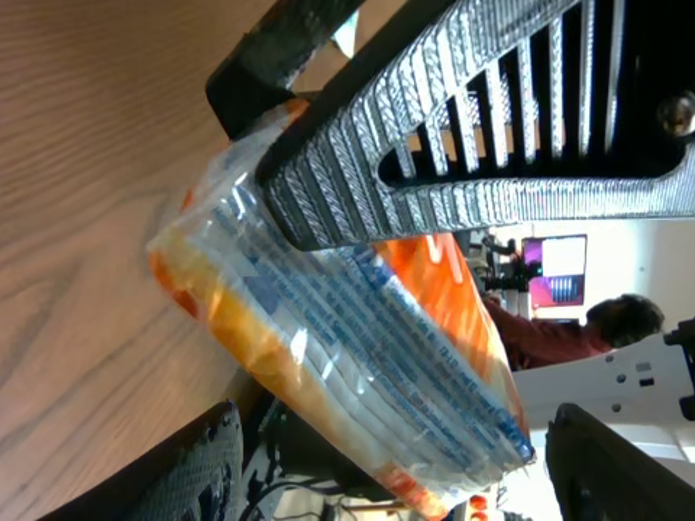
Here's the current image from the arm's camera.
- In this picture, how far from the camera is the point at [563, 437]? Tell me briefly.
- Seen from the camera, the point at [563, 437] lies at a depth of 8.4 cm.
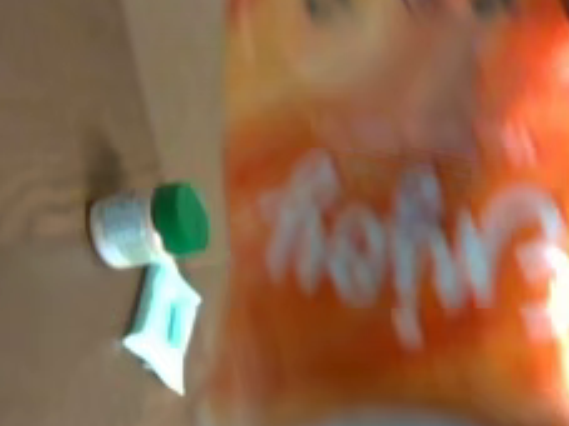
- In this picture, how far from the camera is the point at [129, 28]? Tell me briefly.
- Seen from the camera, the point at [129, 28] lies at a depth of 94.3 cm.
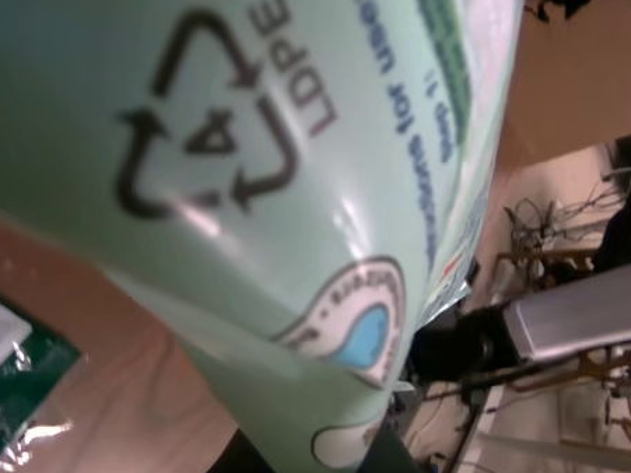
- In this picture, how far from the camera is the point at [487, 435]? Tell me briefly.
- Seen from the camera, the point at [487, 435] lies at a depth of 156.5 cm.
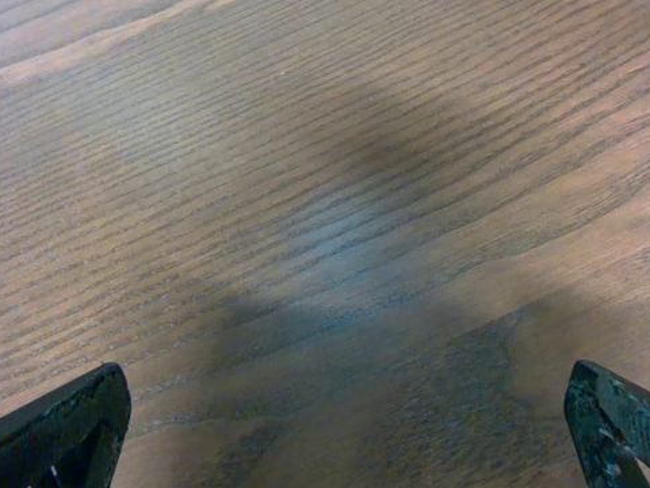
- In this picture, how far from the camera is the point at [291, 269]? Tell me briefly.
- Seen from the camera, the point at [291, 269] lies at a depth of 14.5 cm.
